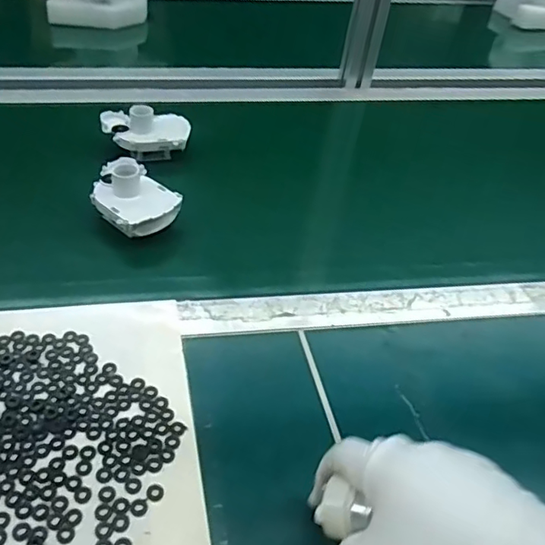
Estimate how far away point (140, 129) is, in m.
0.629
